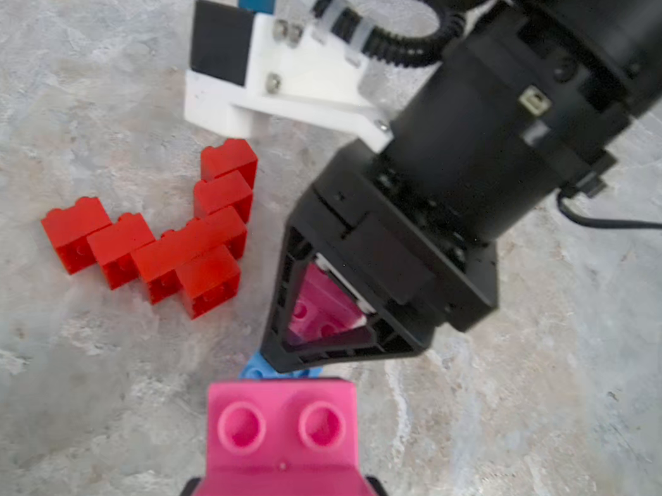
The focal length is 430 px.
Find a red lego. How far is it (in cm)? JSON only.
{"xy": [71, 223], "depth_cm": 23.0}
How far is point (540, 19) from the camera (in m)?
0.12
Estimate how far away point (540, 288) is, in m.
0.30
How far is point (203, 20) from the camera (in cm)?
16.1
